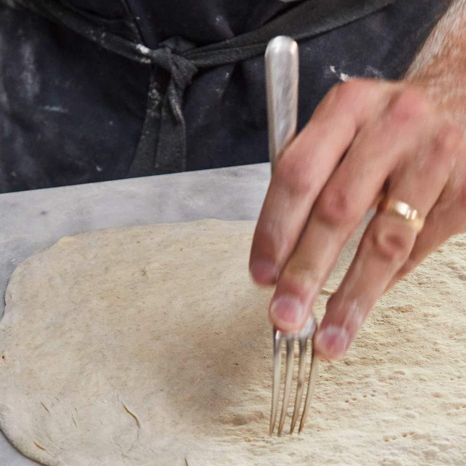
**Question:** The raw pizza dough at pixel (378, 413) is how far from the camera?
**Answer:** 70.0cm

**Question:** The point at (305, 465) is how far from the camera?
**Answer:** 66.8cm

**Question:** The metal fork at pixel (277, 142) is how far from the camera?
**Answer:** 62.9cm

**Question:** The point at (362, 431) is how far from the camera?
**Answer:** 68.8cm

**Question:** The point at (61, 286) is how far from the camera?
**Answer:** 80.6cm

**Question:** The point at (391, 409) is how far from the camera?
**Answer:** 70.3cm

